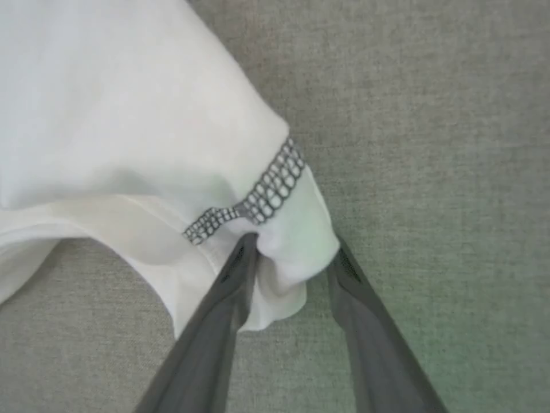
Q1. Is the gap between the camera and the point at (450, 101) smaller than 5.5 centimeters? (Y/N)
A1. N

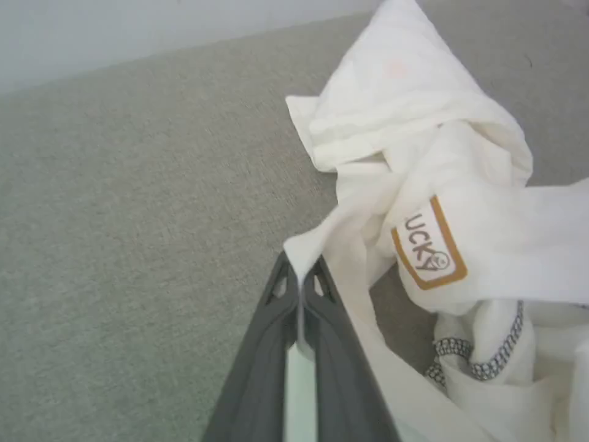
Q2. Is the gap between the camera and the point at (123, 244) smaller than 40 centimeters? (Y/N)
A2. Y

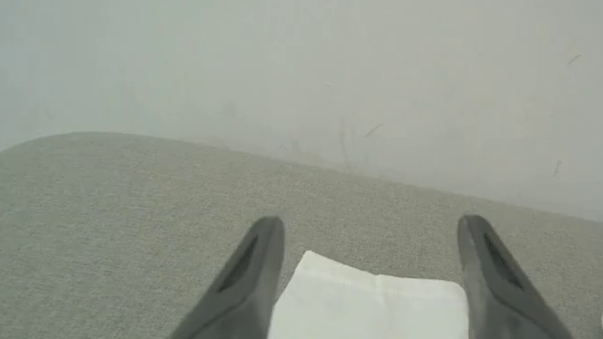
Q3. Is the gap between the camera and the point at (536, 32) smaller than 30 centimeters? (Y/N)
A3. N

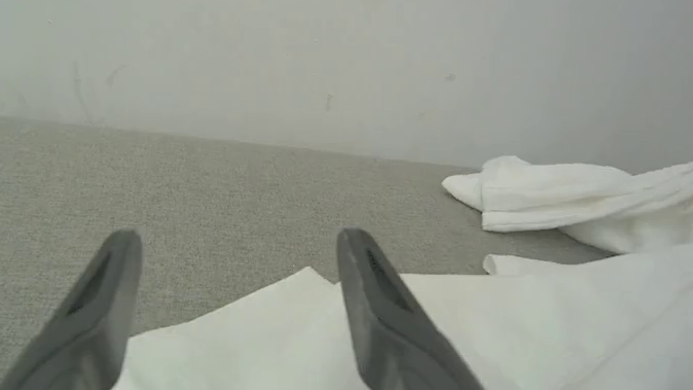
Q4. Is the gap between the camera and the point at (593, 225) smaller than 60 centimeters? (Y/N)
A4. Y

